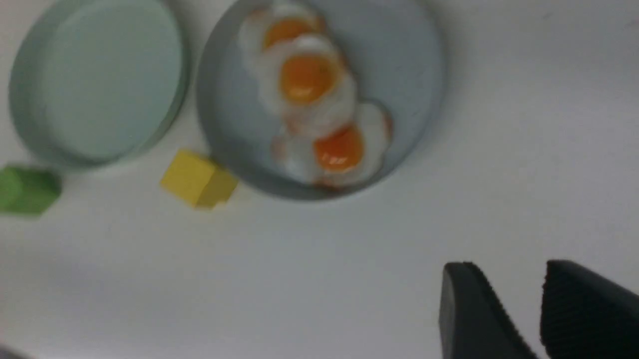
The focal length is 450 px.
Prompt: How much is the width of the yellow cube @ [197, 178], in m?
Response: About 0.049 m.

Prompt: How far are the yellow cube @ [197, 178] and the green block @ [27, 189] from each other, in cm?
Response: About 16.4 cm.

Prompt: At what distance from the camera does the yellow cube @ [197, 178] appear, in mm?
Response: About 325 mm.

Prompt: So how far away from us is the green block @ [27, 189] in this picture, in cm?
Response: About 37.7 cm.

